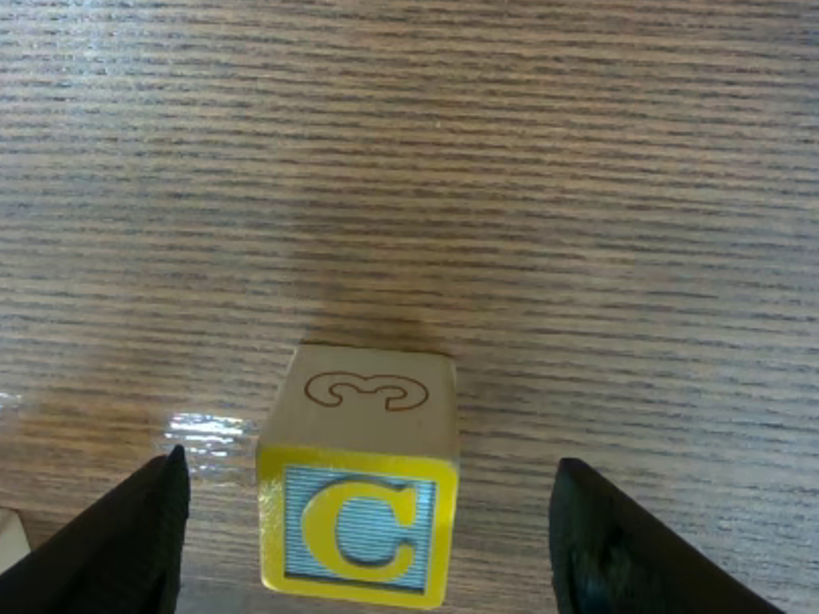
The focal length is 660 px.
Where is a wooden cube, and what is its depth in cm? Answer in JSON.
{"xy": [359, 442], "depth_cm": 9.5}
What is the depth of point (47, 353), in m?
0.130
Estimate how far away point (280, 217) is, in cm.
11.5
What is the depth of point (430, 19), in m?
0.101
